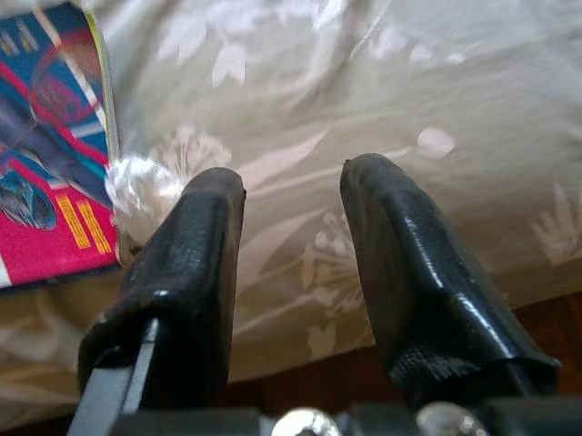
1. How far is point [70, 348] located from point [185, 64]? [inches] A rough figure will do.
About 7 inches
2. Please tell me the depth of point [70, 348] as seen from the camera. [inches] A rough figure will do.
About 8 inches
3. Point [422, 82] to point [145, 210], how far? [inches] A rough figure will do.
About 7 inches
